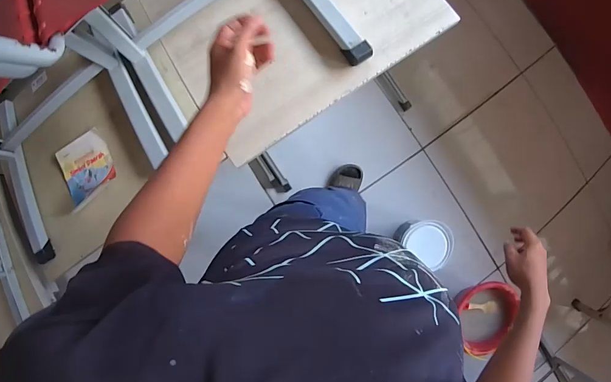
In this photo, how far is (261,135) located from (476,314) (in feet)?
3.495

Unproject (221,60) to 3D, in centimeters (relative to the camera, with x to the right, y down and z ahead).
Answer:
(-10.1, -15.2, 41.5)

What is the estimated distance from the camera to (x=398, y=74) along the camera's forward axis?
2660mm

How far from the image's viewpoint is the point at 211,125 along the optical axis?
0.408 metres

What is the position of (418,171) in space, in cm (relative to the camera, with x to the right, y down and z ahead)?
(43.5, -6.8, 139.4)

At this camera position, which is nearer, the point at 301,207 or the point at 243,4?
the point at 301,207

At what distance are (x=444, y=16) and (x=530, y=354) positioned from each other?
70.4cm

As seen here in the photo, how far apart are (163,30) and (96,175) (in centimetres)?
36.9

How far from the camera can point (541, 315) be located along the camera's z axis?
0.451 m

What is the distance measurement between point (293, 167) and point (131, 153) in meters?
0.708

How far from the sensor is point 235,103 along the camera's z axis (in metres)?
0.416

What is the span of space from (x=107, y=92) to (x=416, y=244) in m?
1.015

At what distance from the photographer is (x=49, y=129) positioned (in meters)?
0.763

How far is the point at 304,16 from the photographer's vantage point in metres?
0.742

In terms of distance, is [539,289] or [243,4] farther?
[243,4]

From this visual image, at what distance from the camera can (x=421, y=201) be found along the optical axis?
139.6cm

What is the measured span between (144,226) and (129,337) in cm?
25.1

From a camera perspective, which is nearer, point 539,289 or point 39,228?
point 539,289

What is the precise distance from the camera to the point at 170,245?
1.310 ft

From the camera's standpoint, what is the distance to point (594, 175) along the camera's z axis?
1.330 metres

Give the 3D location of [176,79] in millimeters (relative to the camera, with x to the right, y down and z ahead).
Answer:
(-285, -237, 760)
